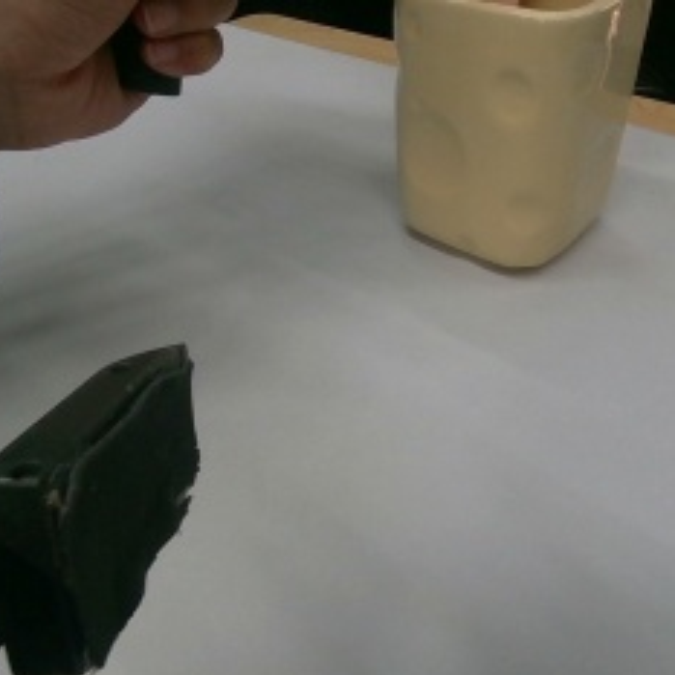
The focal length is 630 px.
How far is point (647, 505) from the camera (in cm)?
19.9
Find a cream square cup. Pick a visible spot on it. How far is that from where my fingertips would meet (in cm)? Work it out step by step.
Where the fingertips would meet: at (436, 394), depth: about 11.2 cm
Cream square cup: at (517, 70), depth: about 22.3 cm
Ahead = object depth - fingertip depth = 22.3 - 11.2 = 11.1 cm
Right of the fingertips: about 3.8 cm
Down from the fingertips: about -10.7 cm
Total distance = sqrt(ahead^2 + right^2 + down^2) = sqrt(11.1^2 + 3.8^2 + (-10.7)^2) = 15.9 cm
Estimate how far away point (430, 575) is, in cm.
18.5
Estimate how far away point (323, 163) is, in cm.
37.1
